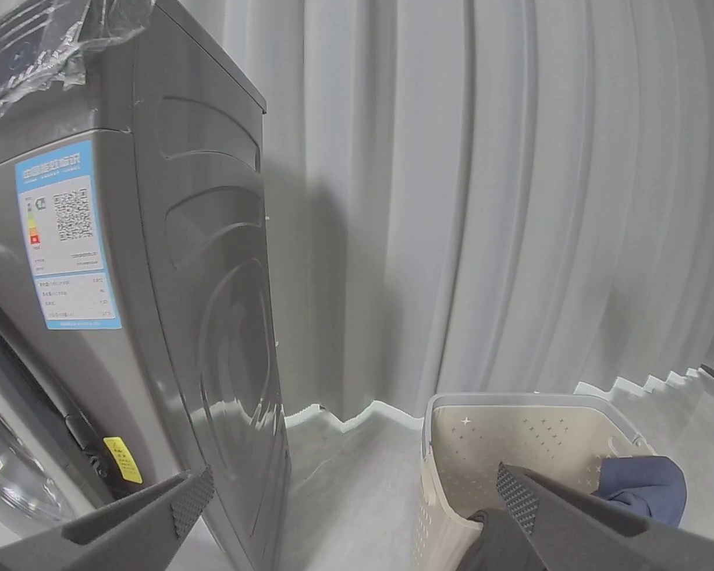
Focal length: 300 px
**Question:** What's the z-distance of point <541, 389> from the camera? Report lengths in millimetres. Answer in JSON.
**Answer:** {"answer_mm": 959}

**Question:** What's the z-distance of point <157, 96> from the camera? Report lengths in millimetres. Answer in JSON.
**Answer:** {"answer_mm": 162}

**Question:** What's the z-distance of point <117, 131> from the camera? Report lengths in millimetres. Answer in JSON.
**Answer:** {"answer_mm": 130}

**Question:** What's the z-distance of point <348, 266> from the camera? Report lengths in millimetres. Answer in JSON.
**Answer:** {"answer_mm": 696}

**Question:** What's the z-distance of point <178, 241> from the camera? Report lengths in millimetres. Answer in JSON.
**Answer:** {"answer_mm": 207}

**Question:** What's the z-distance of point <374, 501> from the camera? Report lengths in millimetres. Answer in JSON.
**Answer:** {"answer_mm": 609}

